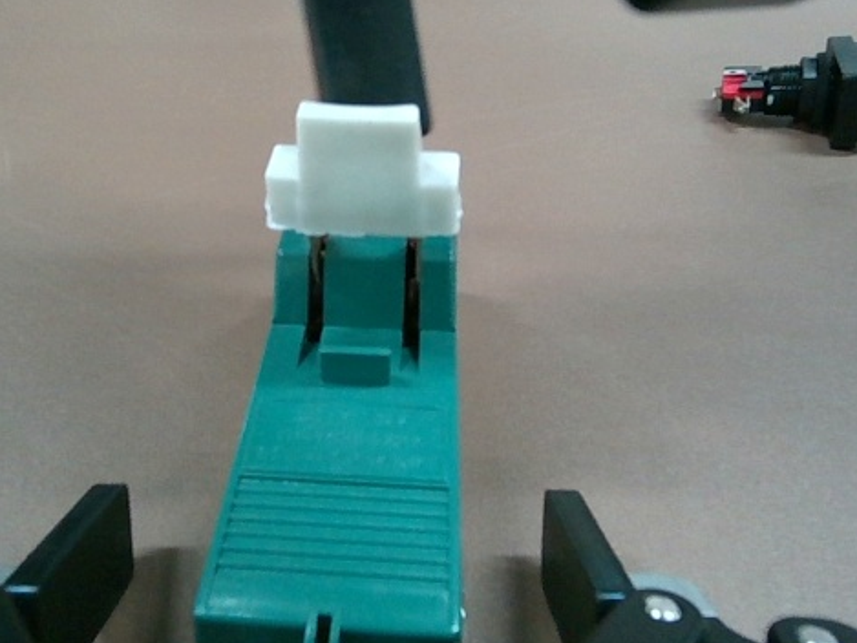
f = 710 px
Check the wrist cam and decide if the hand goes up or down to aim at the point @ (340, 441).
Up.
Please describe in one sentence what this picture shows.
The picture shows a teal plastic device with a white block at its far end lying between two black gripper fingers, with a small black and red component farther away on a plain brownish surface.
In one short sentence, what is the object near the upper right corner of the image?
It is a small black component with a red part at one end.
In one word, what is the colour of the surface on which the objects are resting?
Brown
